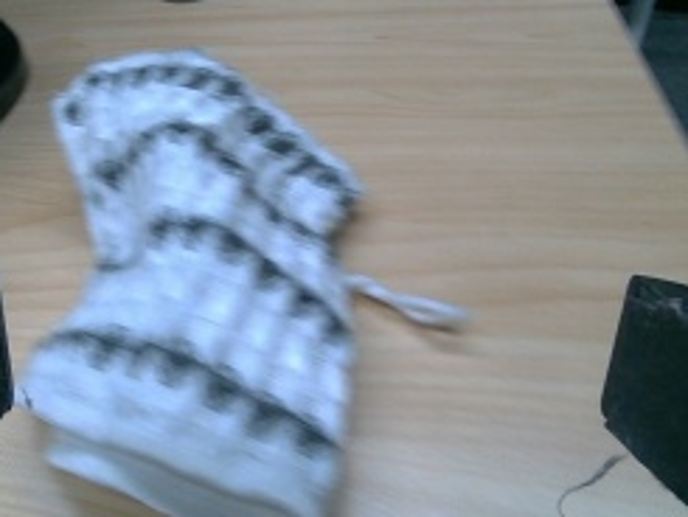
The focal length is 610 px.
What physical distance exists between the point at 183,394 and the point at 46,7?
1.297 feet

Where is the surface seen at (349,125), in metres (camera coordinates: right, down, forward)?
(0.002, -0.057, 0.266)

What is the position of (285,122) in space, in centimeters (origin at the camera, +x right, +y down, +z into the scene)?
(-2.0, -4.5, 20.3)

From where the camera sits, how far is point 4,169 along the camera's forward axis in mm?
249

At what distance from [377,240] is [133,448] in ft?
0.384

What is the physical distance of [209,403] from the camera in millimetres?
118

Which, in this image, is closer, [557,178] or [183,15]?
[557,178]

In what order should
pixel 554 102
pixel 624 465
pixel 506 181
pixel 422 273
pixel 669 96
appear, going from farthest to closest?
1. pixel 669 96
2. pixel 554 102
3. pixel 506 181
4. pixel 422 273
5. pixel 624 465

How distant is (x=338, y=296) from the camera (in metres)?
0.160

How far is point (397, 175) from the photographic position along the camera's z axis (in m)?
0.236

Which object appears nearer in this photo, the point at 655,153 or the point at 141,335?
the point at 141,335

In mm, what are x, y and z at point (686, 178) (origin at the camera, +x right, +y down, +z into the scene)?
(117, -28, 231)

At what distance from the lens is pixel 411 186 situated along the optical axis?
0.231m

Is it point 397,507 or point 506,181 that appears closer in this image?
point 397,507

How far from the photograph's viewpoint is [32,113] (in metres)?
0.286

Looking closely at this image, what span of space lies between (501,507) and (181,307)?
83mm

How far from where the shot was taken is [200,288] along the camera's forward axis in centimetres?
13.6

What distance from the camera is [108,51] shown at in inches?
13.31

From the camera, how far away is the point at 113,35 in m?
0.356

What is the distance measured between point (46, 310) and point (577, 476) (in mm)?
157

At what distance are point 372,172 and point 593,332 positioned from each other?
0.099 meters

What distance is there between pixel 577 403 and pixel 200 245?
0.101 meters

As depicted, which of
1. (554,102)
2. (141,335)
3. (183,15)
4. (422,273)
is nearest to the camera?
(141,335)
